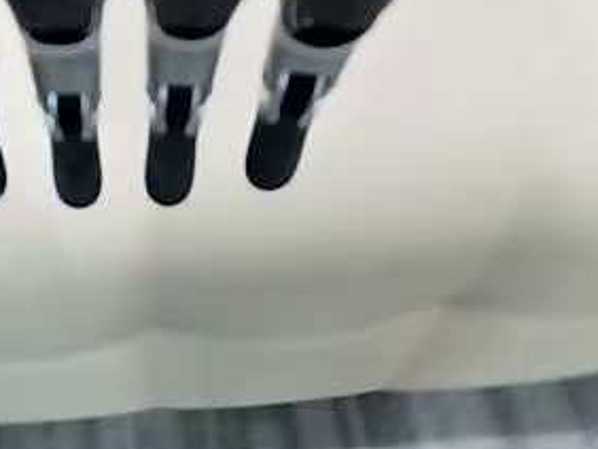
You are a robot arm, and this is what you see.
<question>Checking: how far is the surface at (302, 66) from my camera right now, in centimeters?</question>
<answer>12.8 centimeters</answer>
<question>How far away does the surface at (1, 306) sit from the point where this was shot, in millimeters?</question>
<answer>324 millimeters</answer>
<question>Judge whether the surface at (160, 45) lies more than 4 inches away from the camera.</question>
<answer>yes</answer>
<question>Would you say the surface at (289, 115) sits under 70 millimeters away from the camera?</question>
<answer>no</answer>
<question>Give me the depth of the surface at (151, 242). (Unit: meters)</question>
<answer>0.310 meters</answer>
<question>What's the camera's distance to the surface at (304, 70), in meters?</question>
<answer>0.129 meters</answer>
